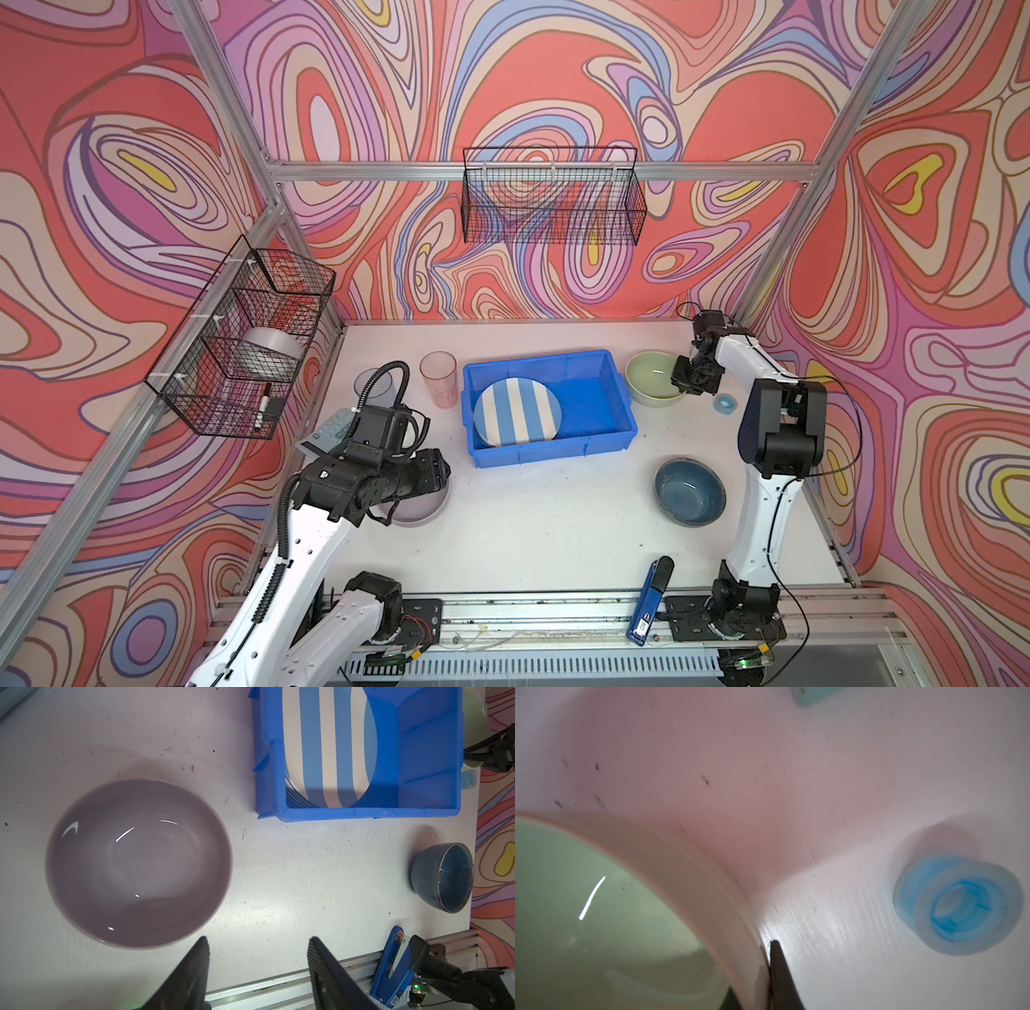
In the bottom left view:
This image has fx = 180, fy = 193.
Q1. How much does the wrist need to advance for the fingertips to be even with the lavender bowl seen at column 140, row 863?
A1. around 5.2 in

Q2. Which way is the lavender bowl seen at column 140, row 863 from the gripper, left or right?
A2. left

